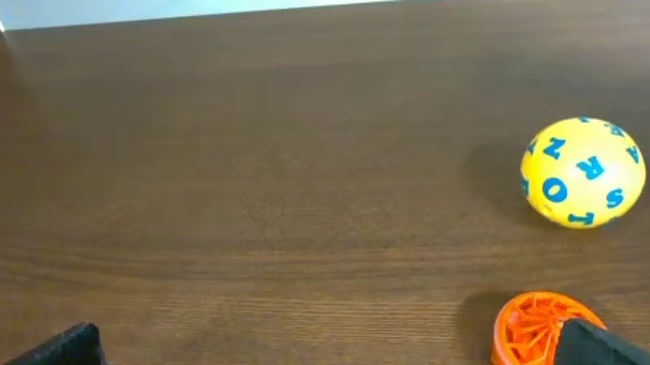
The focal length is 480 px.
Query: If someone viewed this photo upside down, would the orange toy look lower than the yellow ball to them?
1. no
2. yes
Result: 1
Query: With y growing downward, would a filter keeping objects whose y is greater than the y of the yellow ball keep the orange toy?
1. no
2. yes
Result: 2
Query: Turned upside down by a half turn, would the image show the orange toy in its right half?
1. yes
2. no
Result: 2
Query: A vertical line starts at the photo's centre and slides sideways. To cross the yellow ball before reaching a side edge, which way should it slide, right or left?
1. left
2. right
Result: 2
